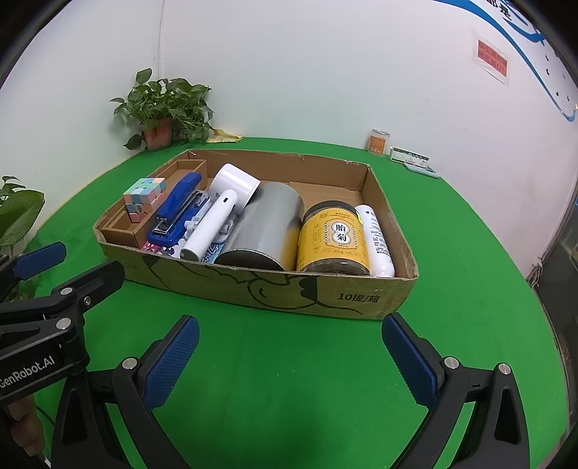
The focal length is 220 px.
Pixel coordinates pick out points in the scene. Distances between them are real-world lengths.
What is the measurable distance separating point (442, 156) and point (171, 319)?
1.165 m

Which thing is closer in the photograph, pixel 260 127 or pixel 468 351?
pixel 468 351

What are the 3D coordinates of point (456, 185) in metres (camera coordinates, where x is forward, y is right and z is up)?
(0.876, 0.862, 0.338)

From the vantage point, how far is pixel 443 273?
255 millimetres

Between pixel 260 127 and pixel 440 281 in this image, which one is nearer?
pixel 440 281

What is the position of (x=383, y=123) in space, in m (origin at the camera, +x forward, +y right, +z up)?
(0.775, 0.401, 0.542)

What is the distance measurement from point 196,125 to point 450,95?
112.5cm

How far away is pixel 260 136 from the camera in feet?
2.883

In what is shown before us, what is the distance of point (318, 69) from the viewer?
667 millimetres

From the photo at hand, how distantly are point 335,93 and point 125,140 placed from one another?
36.38 inches

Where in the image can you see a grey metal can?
(267, 227)

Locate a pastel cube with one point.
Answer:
(145,197)

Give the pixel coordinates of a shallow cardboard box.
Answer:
(325, 299)

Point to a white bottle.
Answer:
(376, 238)

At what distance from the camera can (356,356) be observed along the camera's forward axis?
0.164 metres

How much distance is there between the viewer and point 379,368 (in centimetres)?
15.5

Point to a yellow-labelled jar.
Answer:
[334, 240]

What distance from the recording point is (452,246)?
1.021 feet

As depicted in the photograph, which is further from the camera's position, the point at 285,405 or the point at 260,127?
the point at 260,127

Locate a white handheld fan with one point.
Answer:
(220, 213)

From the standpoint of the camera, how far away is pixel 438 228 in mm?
356

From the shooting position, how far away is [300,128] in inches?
33.26

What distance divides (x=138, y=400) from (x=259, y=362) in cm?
12.2
